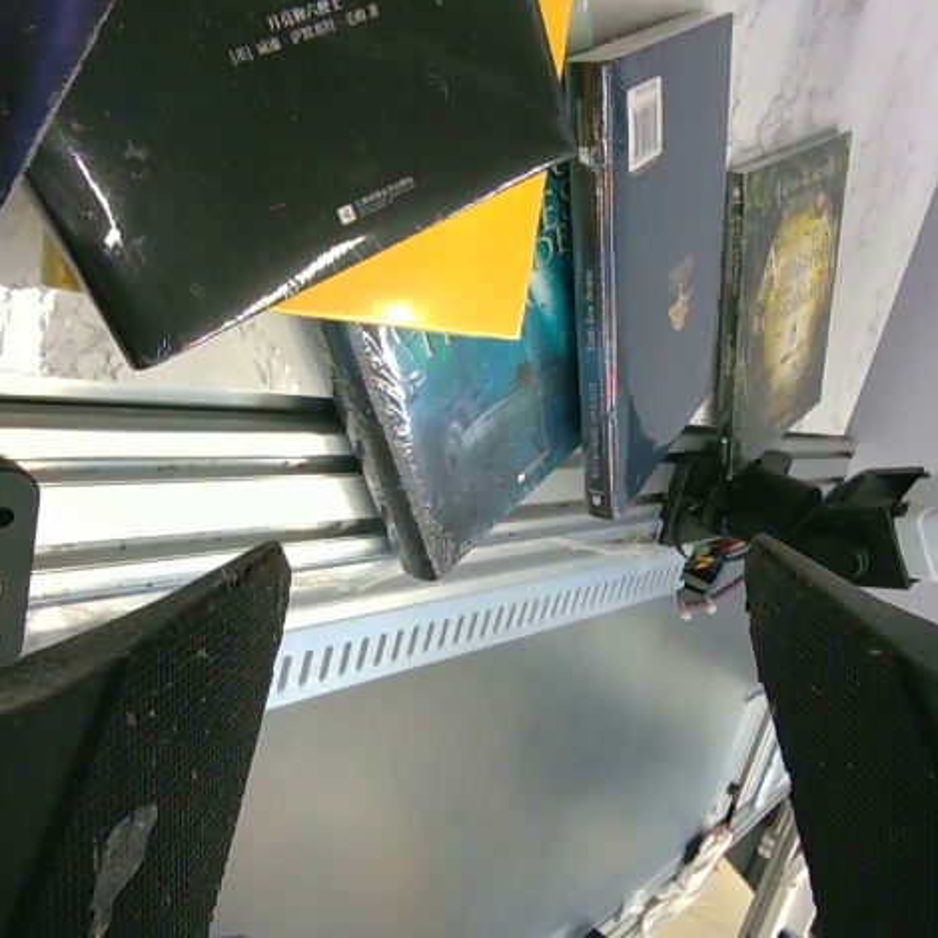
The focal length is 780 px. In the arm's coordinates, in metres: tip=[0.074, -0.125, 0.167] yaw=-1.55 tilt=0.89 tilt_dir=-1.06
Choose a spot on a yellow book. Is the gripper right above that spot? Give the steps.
Yellow book: at (458, 278)
Going straight down, the gripper lands at: (131, 352)
Error right in the image ≈ 0.086 m
Error up in the image ≈ 0.016 m
Image right, in the arm's axes = (cos(yaw), sin(yaw)) = (cos(-1.55), sin(-1.55)) = (0.021, -1.000)
Image up, in the arm's axes = (-sin(yaw), cos(yaw)) = (1.000, 0.021)
Move = error right · image right + error up · image up = 0.086 · (0.021, -1.000) + 0.016 · (1.000, 0.021) = (0.018, -0.086) m
Target = tip + move = (0.074, -0.125) + (0.018, -0.086) = (0.092, -0.211) m
Length of the move = √(0.018² + (-0.086)²) = 0.088 m
Lined up (within 0.02 m)? 0.088 ≥ 0.02, so no
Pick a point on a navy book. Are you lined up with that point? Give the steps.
Navy book: at (649, 94)
Going straight down, the gripper lands at: (131, 352)
Error right in the image ≈ 0.208 m
Error up in the image ≈ 0.066 m
Image right, in the arm's axes = (cos(yaw), sin(yaw)) = (cos(-1.55), sin(-1.55)) = (0.021, -1.000)
Image up, in the arm's axes = (-sin(yaw), cos(yaw)) = (1.000, 0.021)
Move = error right · image right + error up · image up = 0.208 · (0.021, -1.000) + 0.066 · (1.000, 0.021) = (0.070, -0.207) m
Target = tip + move = (0.074, -0.125) + (0.070, -0.207) = (0.144, -0.332) m
Length of the move = √(0.070² + (-0.207)²) = 0.219 m
Lined up (within 0.02 m)? 0.219 ≥ 0.02, so no
